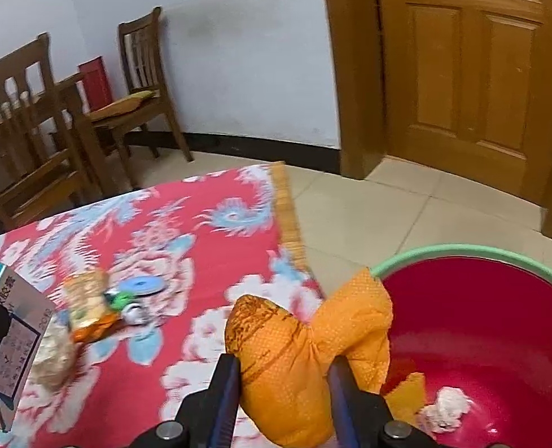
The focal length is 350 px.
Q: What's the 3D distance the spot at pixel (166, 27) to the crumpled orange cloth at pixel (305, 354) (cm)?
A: About 195.9 cm
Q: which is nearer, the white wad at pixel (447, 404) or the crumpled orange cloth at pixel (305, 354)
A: The crumpled orange cloth
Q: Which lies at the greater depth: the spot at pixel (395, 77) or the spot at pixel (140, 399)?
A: The spot at pixel (395, 77)
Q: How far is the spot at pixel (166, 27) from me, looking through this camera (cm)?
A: About 159.9 cm
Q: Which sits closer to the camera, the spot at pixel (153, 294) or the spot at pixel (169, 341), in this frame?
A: The spot at pixel (169, 341)
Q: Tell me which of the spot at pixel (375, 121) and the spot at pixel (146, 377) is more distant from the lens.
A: The spot at pixel (375, 121)
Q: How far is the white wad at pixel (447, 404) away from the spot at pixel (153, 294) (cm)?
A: About 38.3 cm
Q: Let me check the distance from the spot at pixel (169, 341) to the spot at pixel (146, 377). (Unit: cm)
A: About 3.6 cm
